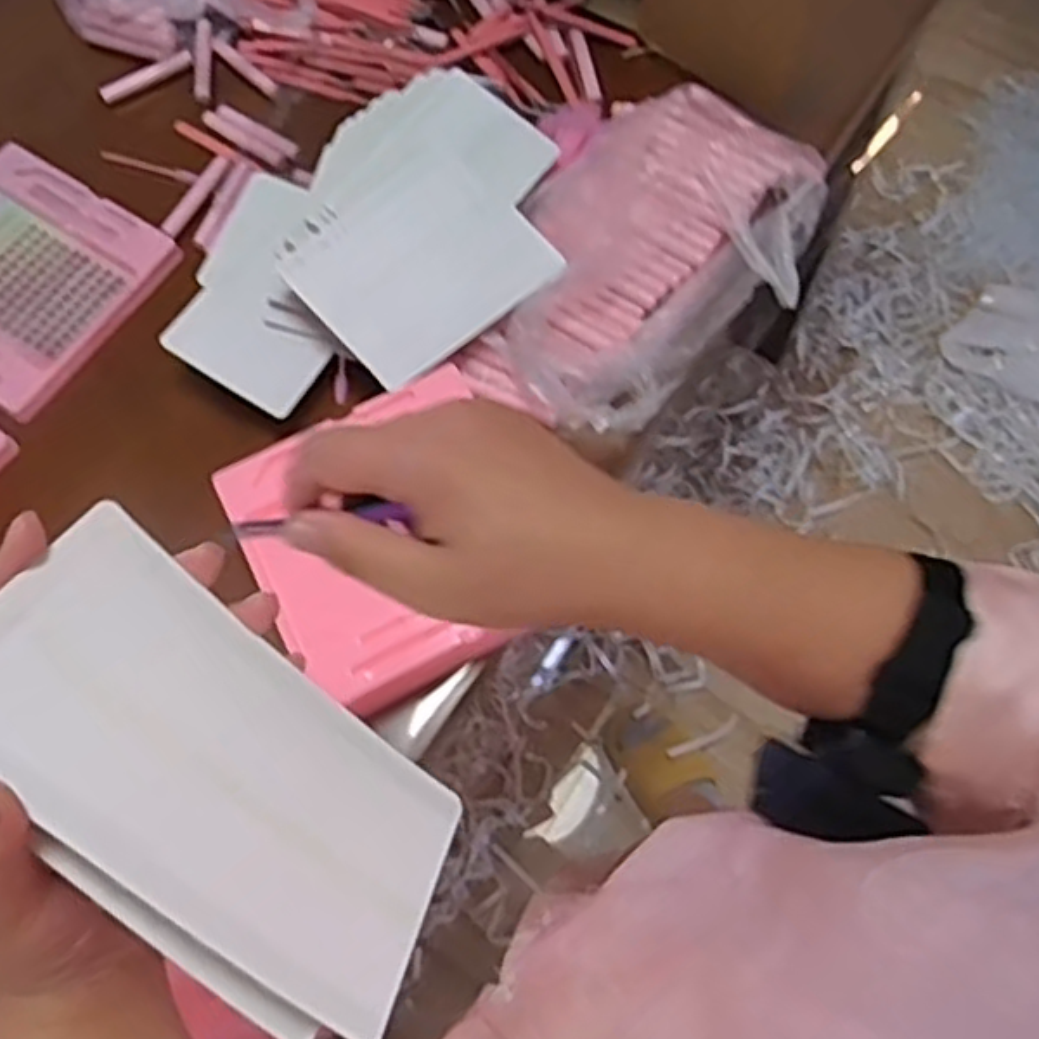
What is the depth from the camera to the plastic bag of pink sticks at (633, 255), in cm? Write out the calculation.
Opposite edges: (728, 103), (574, 434)
True size across the line of sight ~ 27.9 cm
Apparent size = sqrt((728 - 574)**2 + (434 - 103)**2) = 365 px
Focal length ~ 1030 px
Distance from the camera = focal length * true size / apparent size = 1030 * 27.9 / 365 = 78.7 cm
